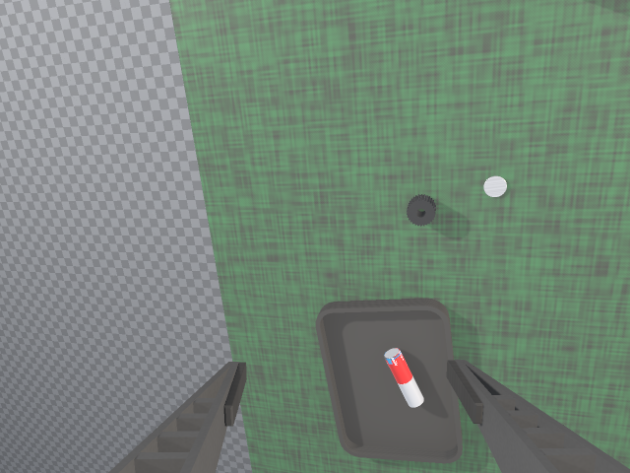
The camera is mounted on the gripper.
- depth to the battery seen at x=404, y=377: 47.9 centimetres
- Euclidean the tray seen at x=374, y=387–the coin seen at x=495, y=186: 25.9 centimetres
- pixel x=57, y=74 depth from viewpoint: 119.7 centimetres
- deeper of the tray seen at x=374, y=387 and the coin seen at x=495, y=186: The tray
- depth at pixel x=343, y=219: 45.7 centimetres
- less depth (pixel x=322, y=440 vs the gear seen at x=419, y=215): The gear seen at x=419, y=215
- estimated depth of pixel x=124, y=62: 113.4 centimetres
